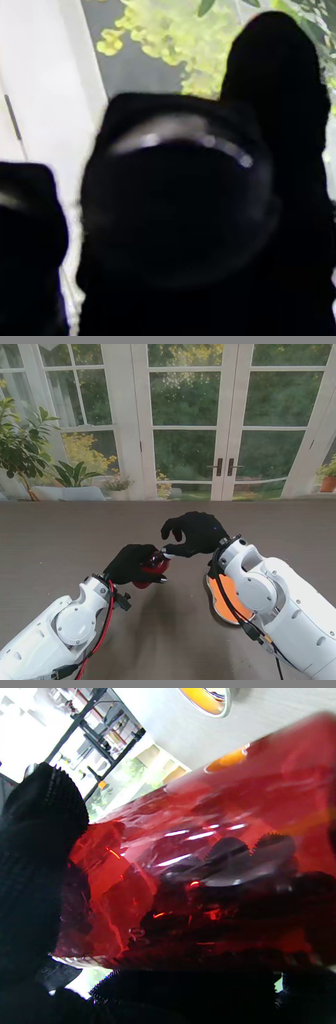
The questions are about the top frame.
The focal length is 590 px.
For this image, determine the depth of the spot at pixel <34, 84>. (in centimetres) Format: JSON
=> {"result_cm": 50.4}
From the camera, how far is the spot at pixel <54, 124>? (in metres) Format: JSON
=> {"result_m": 0.518}
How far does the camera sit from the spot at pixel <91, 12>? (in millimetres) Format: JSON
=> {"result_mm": 532}
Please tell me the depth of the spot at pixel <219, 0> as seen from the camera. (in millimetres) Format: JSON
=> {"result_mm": 634}
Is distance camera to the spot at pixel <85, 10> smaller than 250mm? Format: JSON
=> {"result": false}
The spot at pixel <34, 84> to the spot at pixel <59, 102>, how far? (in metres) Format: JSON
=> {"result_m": 0.028}
